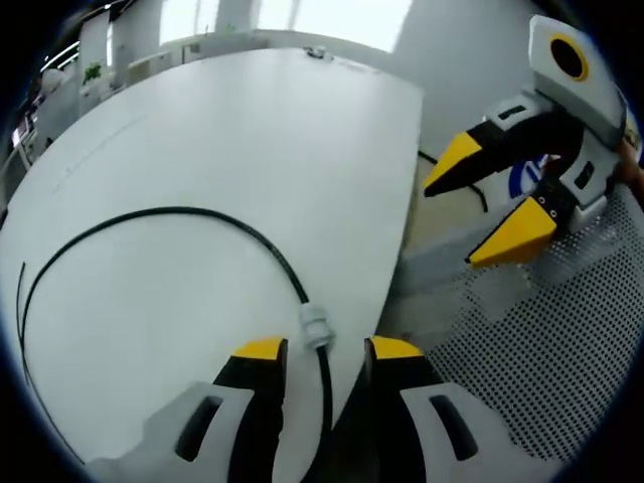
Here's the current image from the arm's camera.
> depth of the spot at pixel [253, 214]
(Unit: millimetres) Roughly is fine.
About 197 mm
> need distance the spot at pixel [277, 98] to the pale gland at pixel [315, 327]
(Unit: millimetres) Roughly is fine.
About 460 mm
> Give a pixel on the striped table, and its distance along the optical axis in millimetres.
I don't see any striped table in this image.
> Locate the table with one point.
[252, 121]
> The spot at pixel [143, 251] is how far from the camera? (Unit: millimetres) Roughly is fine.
About 146 mm
